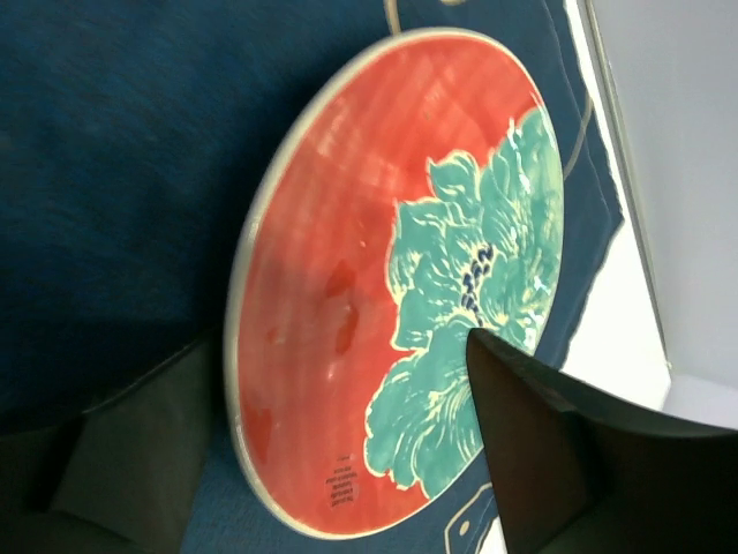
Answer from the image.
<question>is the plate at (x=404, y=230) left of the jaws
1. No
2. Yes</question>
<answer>1. No</answer>
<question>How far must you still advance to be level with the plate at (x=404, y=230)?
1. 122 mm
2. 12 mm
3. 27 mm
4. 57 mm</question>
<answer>4. 57 mm</answer>
